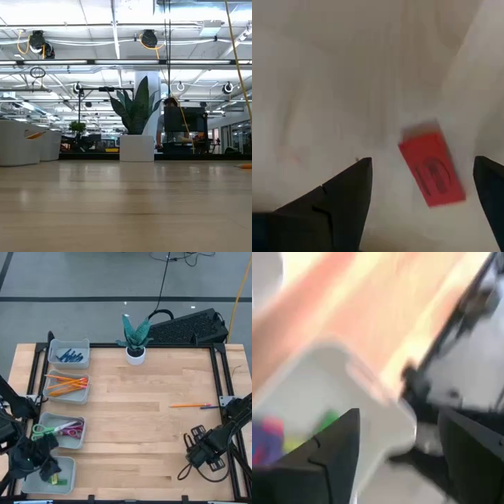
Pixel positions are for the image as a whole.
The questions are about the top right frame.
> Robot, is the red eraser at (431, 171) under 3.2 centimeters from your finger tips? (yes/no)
yes
